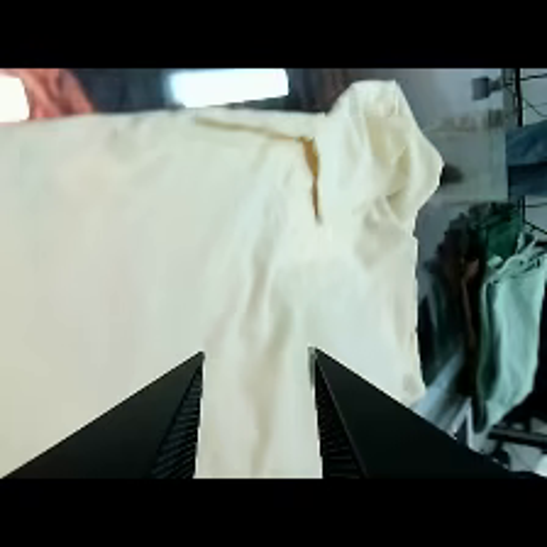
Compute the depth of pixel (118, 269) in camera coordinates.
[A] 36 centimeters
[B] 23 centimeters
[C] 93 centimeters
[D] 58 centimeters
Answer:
A
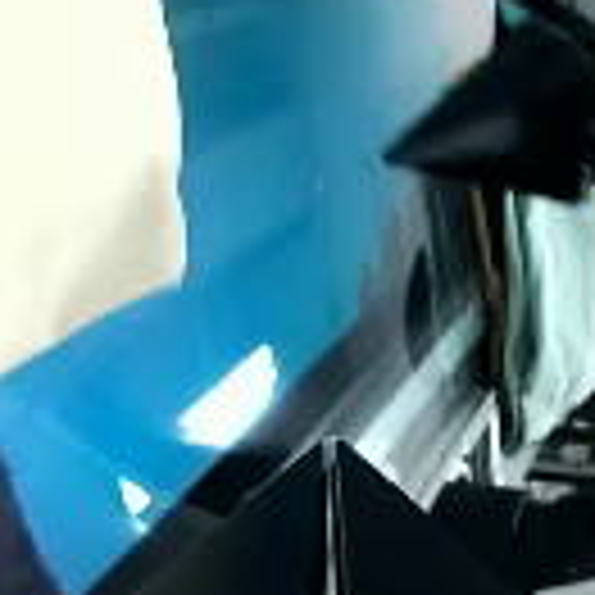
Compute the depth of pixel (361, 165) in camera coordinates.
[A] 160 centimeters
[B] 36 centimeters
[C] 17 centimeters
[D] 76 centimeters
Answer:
D
